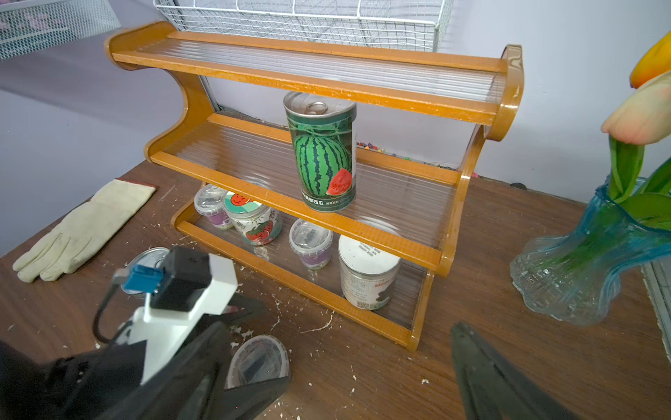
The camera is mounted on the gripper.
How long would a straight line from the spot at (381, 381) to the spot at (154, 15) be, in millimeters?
Straight line: 966 mm.

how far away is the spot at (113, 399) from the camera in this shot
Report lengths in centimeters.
Maybe 17.2 cm.

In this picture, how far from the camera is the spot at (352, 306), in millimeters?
Roughly 355 mm from the viewpoint.

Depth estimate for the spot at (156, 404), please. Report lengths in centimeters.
6.0 cm.

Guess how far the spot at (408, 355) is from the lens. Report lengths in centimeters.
Roughly 33.0 cm from the viewpoint.

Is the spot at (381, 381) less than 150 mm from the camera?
nope

